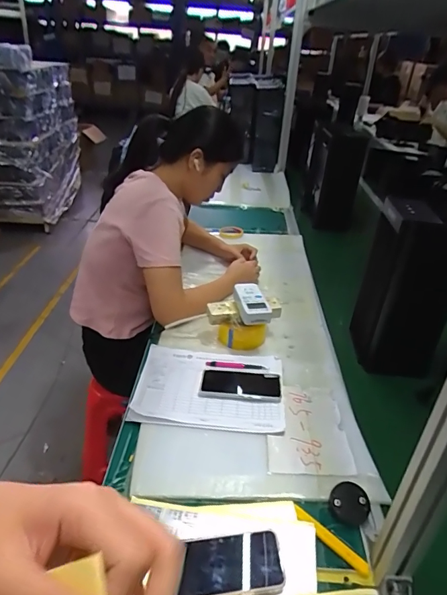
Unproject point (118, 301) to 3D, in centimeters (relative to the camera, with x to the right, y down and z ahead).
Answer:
(-28.0, 1.0, 113.4)

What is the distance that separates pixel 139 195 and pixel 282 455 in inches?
26.43

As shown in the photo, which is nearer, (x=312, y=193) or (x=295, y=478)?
(x=295, y=478)

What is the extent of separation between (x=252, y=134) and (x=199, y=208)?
0.840 m

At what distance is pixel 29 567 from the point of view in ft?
0.614

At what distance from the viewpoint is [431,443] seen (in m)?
0.460

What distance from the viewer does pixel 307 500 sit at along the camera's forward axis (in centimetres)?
66.5

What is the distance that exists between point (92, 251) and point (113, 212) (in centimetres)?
11.3

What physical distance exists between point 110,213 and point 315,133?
99.6 centimetres

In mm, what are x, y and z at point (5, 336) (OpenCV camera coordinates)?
(-1111, 200, 2167)

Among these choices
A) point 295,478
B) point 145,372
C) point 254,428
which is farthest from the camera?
point 145,372

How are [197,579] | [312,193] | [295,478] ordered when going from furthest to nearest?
[312,193] > [295,478] > [197,579]

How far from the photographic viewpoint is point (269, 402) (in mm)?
829

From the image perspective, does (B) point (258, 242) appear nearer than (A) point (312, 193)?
Yes

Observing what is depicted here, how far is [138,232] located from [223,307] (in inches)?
11.69

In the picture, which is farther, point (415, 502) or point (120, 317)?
point (120, 317)

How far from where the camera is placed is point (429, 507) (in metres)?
0.486

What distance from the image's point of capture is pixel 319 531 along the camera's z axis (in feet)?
2.022

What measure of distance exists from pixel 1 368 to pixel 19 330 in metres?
0.264

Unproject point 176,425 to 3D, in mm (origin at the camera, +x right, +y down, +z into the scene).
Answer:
(-85, 235, 778)

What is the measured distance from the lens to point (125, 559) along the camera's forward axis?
0.621ft

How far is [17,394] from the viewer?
6.521 feet

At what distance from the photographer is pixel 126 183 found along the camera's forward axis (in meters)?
1.046
